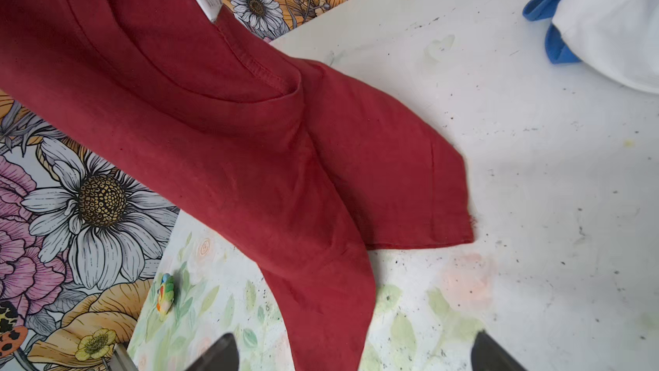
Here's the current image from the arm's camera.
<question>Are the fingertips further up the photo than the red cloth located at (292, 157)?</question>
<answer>No.</answer>
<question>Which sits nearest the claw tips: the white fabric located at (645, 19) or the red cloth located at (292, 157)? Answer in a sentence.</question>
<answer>Between the red cloth and the white fabric located at (645, 19), the end-of-arm tool is nearest to the red cloth.</answer>
